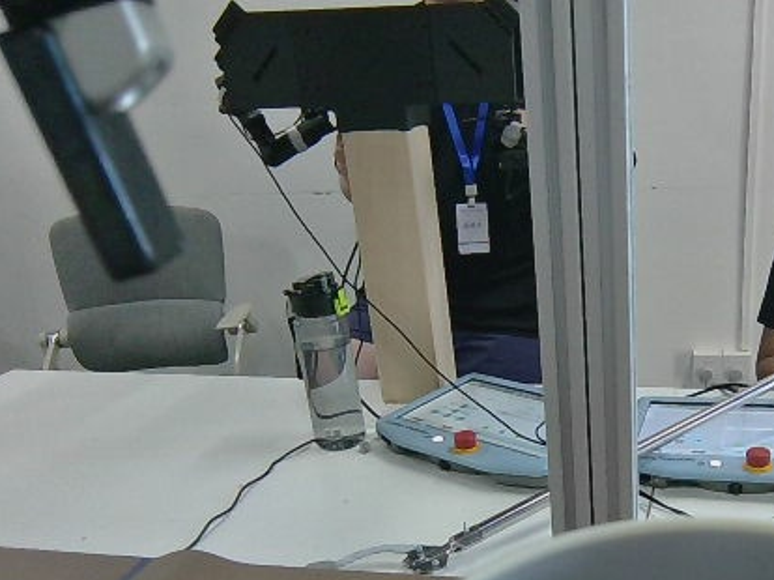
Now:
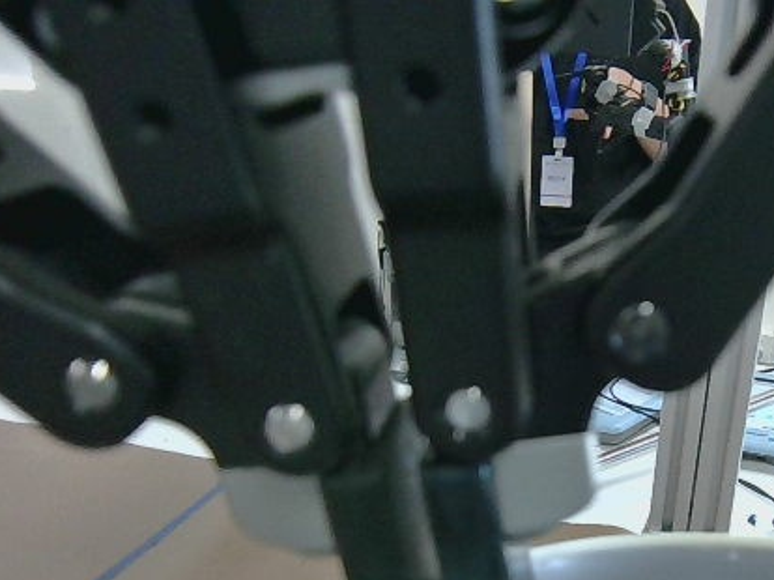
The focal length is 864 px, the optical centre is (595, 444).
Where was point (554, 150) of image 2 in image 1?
[467, 198]
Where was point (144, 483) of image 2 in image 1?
out of view
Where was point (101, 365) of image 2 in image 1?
out of view
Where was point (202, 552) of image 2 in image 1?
out of view
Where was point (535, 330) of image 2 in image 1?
moved
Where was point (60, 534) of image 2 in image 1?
out of view
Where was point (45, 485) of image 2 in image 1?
out of view
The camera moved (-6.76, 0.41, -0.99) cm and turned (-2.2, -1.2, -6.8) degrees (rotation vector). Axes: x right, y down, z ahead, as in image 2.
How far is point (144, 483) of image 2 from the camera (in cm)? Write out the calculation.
Match in image 1: out of view, so can't triangulate
Estimated depth ≈ 72.9 cm
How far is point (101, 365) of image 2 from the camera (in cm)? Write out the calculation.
Match in image 1: out of view, so can't triangulate
Estimated depth ≈ 9.6 cm
